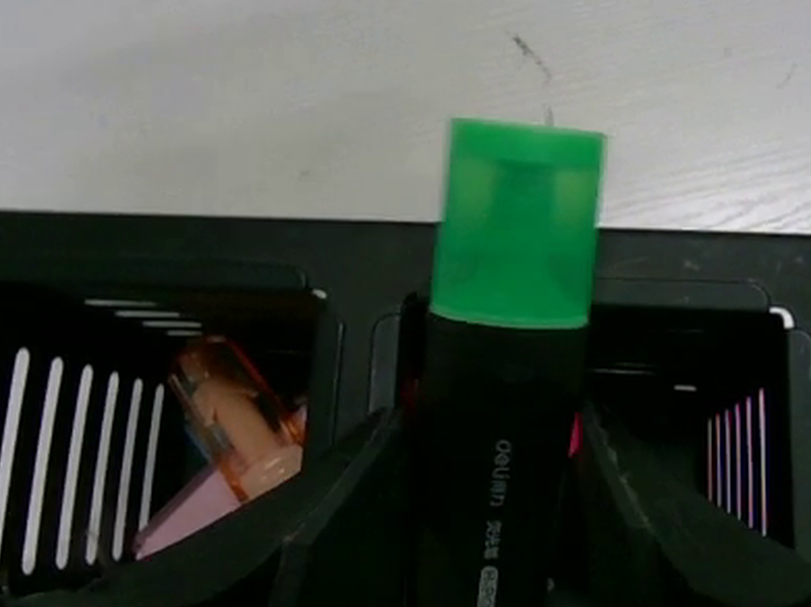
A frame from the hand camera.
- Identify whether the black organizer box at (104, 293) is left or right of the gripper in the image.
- Easy: left.
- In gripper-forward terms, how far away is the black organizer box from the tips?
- About 37 mm along the axis.
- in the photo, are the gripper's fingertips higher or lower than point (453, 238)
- In the photo, the gripper's fingertips appear lower than point (453, 238).
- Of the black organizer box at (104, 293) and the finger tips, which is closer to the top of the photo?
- The black organizer box at (104, 293) is nearer the top of the photo than the finger tips.
